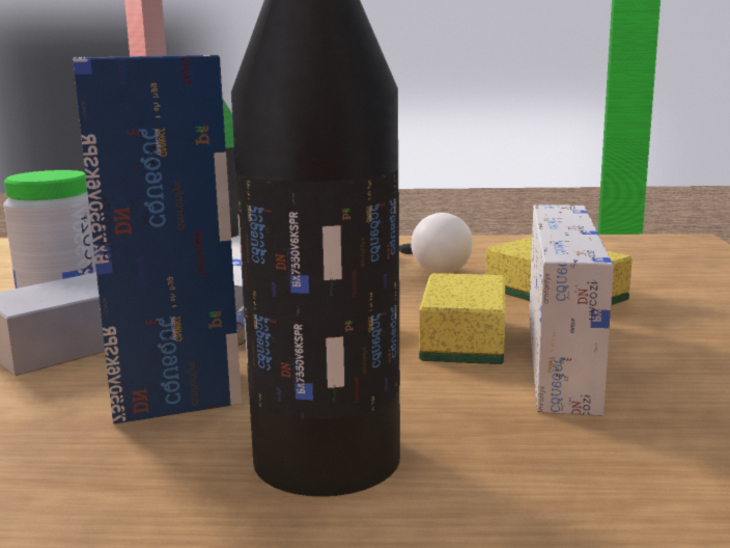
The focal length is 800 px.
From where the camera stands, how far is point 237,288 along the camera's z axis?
2.138 feet

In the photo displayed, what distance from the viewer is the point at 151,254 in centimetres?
44.0

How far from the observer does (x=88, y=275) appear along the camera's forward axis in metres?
0.610

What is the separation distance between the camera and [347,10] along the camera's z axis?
341mm

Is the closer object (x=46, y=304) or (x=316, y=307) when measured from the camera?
(x=316, y=307)

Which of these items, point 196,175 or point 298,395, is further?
point 196,175

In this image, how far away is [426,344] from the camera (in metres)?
0.538

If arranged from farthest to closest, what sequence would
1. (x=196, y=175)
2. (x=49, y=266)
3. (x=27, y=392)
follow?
(x=49, y=266) > (x=27, y=392) > (x=196, y=175)

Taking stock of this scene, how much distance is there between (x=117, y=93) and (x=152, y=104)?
0.018 m

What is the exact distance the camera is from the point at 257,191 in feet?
1.149

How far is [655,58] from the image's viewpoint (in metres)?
2.679

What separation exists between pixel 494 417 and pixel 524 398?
0.112 ft

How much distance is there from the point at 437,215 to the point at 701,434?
347 millimetres

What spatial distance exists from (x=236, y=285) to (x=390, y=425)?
0.952ft

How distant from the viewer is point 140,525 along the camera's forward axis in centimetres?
36.0

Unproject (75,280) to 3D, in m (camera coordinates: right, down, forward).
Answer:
(-0.216, 0.005, 0.596)

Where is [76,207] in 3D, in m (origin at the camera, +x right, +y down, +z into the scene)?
(-0.229, -0.053, 0.637)
